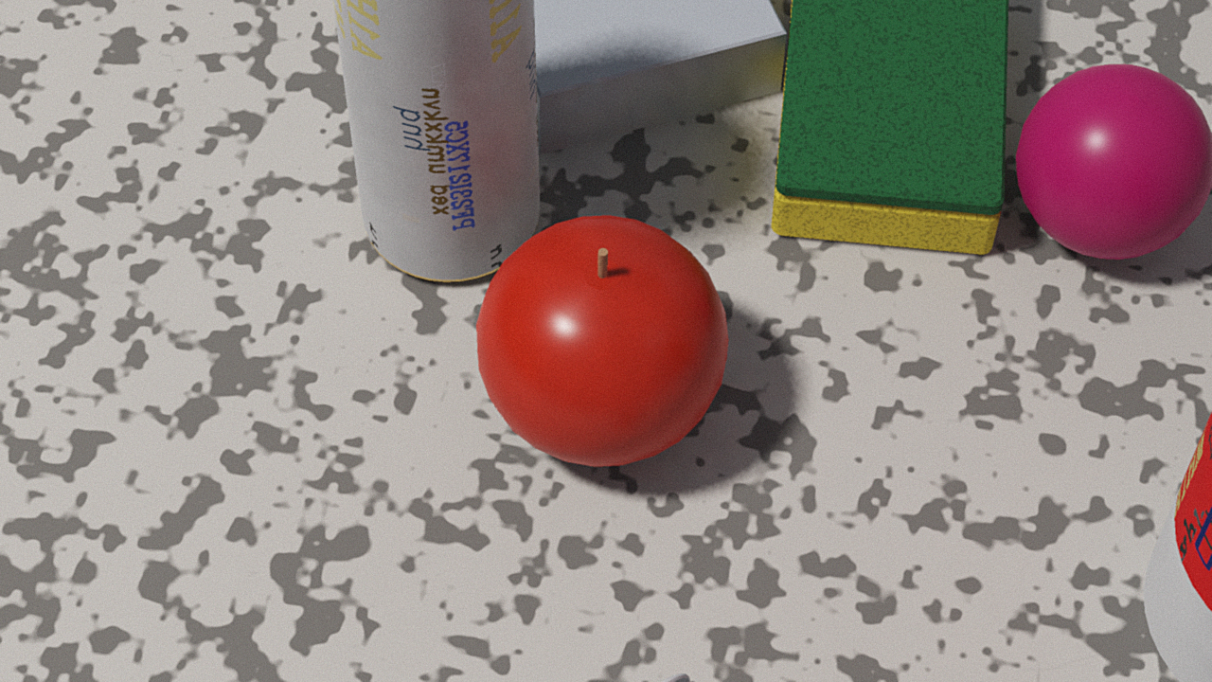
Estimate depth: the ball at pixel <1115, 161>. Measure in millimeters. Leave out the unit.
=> 651
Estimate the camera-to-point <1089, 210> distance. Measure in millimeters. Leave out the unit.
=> 658
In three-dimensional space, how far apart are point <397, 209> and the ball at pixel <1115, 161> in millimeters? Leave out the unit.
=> 202
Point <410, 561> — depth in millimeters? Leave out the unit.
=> 637
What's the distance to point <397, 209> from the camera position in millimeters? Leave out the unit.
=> 659
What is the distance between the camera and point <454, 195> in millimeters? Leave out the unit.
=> 649
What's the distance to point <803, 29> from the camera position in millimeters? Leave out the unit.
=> 708
